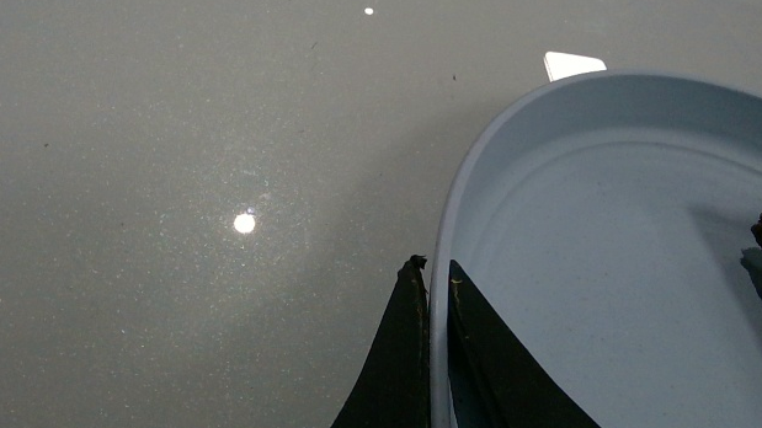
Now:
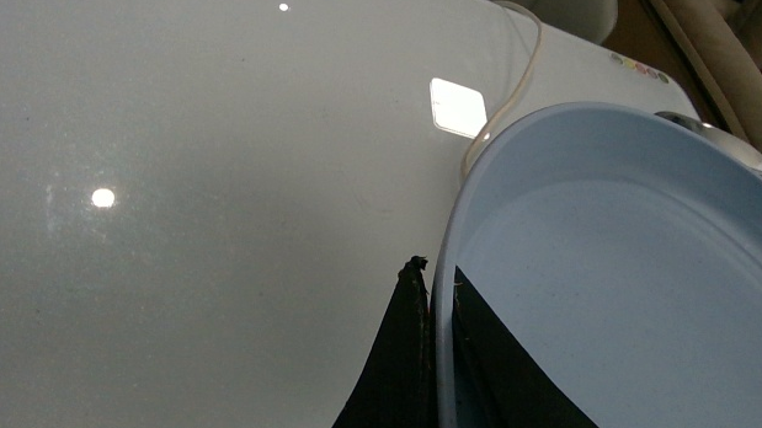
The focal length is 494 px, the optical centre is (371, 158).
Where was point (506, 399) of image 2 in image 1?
on the gripper
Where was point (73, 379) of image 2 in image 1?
out of view
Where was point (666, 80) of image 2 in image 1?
out of view
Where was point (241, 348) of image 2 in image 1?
out of view
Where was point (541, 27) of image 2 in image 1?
out of view
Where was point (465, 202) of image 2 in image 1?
moved
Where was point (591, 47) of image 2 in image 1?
out of view
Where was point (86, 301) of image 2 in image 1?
out of view
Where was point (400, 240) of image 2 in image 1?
out of view
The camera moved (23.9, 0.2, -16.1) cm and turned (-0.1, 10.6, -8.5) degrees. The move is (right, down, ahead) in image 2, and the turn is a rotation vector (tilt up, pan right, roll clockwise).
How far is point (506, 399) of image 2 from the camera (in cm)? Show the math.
Match in image 1: it moves with the camera, so can't triangulate
Depth by eye ≈ 6.5 cm
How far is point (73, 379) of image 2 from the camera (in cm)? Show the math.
Match in image 1: out of view, so can't triangulate
Depth by eye ≈ 26.5 cm
